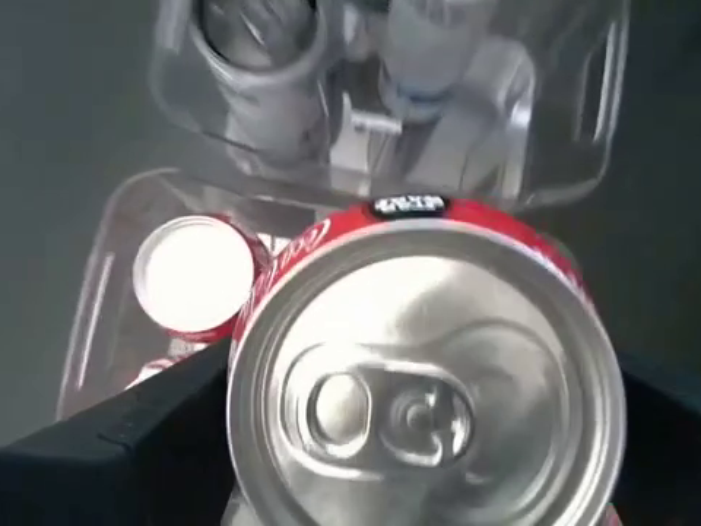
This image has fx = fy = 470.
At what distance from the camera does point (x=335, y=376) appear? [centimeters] 7.3 cm
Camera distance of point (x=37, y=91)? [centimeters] 37.7 cm
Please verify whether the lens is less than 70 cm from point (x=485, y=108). Yes
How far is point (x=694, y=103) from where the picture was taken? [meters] 0.379 m
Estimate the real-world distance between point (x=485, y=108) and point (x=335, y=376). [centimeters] 35.2 cm
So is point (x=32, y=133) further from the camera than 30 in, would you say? No
